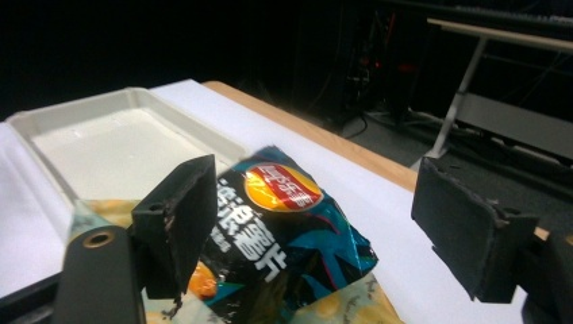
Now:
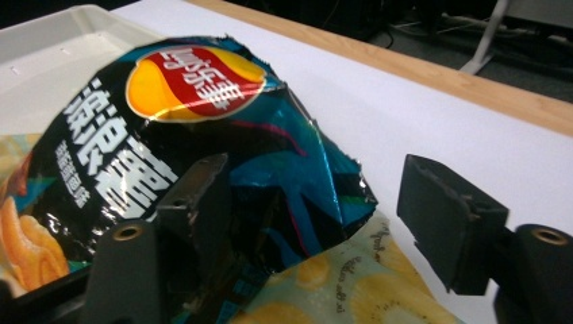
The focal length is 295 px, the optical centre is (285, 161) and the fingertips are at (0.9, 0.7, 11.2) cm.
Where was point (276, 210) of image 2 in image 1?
[314, 263]
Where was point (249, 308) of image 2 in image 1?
out of view
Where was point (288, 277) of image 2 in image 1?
[311, 310]
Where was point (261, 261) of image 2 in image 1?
[297, 298]
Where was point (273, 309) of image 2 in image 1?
out of view
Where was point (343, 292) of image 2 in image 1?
[348, 319]
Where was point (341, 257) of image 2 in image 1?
[347, 295]
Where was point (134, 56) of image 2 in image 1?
[242, 167]
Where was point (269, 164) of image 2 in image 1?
[315, 236]
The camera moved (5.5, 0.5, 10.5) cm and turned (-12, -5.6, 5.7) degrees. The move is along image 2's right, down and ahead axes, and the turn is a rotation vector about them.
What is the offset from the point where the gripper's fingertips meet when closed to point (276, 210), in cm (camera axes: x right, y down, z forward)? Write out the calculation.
Match in image 1: (314, 263)
Lens distortion: small
Without the rotation = (314, 263) rotated by (12, 5.6, -5.7) degrees = (348, 194)
Disparity in x = 348 - 276 = 72 px
Pixels from centre = 348 - 285 = 63 px
Depth = (focal length * move right - pixels from centre * move ahead) / disparity = (295 * 5.5 - 63 * 10.5) / 72 = (1622.5 - 661.5) / 72 = 961 / 72 = 13.3 cm
Right of the camera = (x - centre x) * depth / focal length = (276 - 285) * 13.3 / 295 = -0.4 cm
Down from the camera = (y - centre y) * depth / focal length = (210 - 161) * 13.3 / 295 = 2.2 cm
Offset = (right, down, depth) - fingertips = (-0.4, 2.2, 13.3) - (0.9, 0.7, 11.2) = (-1.3, 1.5, 2.1) cm
Between the fingers? no
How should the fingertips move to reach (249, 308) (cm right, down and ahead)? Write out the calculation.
Match in image 1: out of view, so can't triangulate
Depth by eye: about 15.5 cm
Right of the camera = (x - centre x) * depth / focal length = (249 - 285) * 15.5 / 295 = -1.9 cm
Down from the camera = (y - centre y) * depth / focal length = (308 - 161) * 15.5 / 295 = 7.7 cm
Offset = (right, down, depth) - fingertips = (-1.9, 7.7, 15.5) - (0.9, 0.7, 11.2) = (-2.8, 7.0, 4.3) cm
Between the fingers? no
